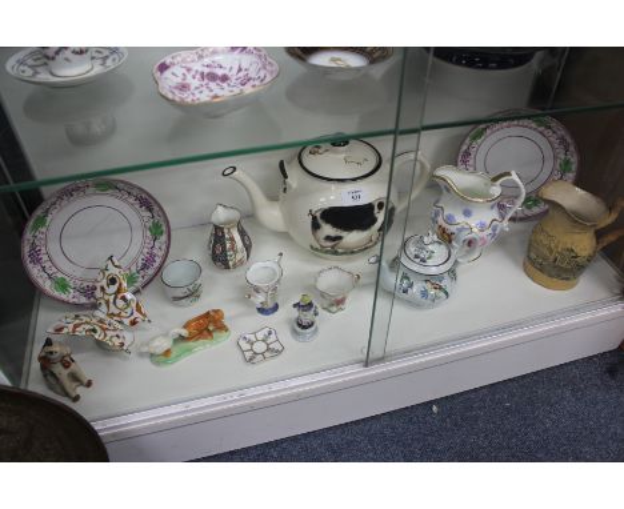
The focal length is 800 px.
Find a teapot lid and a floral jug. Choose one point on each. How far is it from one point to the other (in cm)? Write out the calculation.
Teapot lid: pixel (340, 160), depth ~ 118.4 cm
Floral jug: pixel (472, 205), depth ~ 123.2 cm
Difference in the image plane ~ 21.5 cm
Depth difference = 123.2 - 118.4 = 4.8 cm
Straight-line distance = sqrt(difference in the image plane**2 + depth difference**2) = sqrt(21.5**2 + 4.8**2) = 22.0 cm
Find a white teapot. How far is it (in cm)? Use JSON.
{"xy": [332, 196], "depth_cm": 118.6}
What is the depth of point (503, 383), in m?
1.390
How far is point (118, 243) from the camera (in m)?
1.260
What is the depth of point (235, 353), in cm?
122.8
